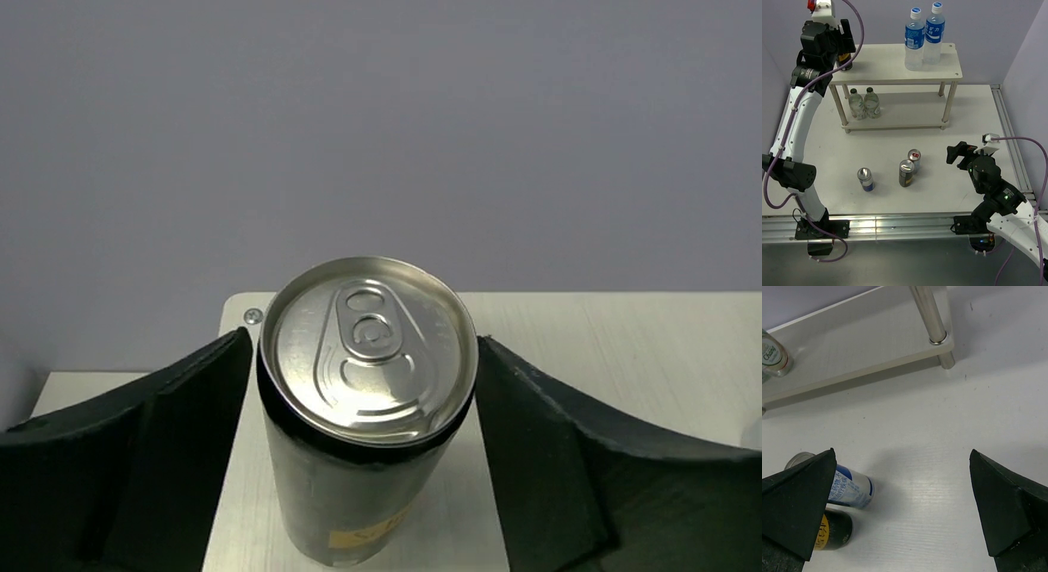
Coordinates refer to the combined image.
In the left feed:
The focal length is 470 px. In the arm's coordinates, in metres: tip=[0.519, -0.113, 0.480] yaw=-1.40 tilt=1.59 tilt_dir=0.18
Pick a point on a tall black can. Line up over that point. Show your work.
Tall black can: at (357, 489)
Going straight down, the gripper lands at: (360, 344)
Error right in the image: about 0.000 m
Error up in the image: about -0.047 m
Image right, in the arm's axes = (cos(yaw), sin(yaw)) = (cos(-1.40), sin(-1.40)) = (0.170, -0.985)
Image up, in the arm's axes = (-sin(yaw), cos(yaw)) = (0.985, 0.170)
Move = error right * image right + error up * image up = 0.000 * (0.170, -0.985) + (-0.047) * (0.985, 0.170) = (-0.046, -0.008) m
Goal = tip + move = (0.519, -0.113) + (-0.046, -0.008) = (0.473, -0.121) m
Distance to move = sqrt((-0.046)^2 + (-0.008)^2) = 0.047 m
Lined up before the move (within 0.02 m)? 0.047 >= 0.02, so no
